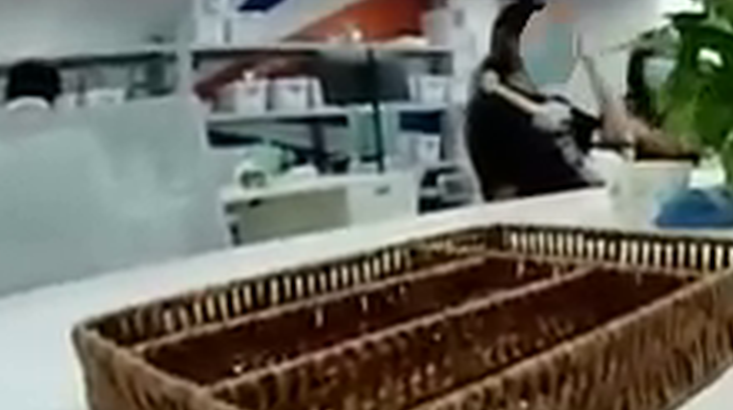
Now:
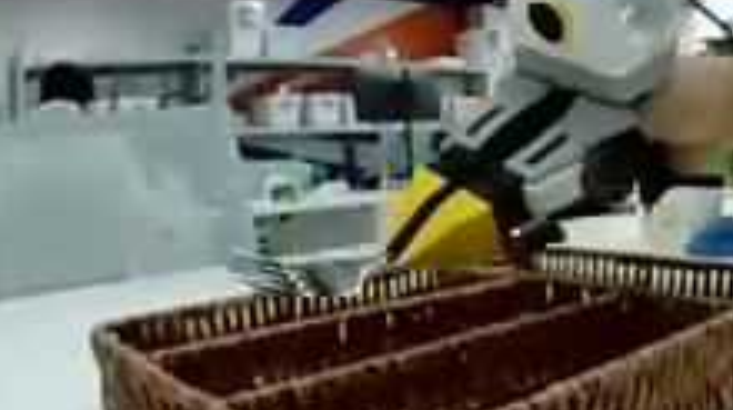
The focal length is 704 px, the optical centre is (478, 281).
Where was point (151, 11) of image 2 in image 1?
[115, 2]
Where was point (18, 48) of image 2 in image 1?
out of view
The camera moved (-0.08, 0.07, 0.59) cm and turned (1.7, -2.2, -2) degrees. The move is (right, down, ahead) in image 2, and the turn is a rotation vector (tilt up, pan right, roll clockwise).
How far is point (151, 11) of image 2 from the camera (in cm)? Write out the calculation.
In image 1: (115, 2)
Lens distortion: too large to triangulate
Estimated depth ≈ 408.2 cm
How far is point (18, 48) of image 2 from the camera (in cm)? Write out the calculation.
In image 1: out of view, so can't triangulate
Estimated depth ≈ 356.1 cm
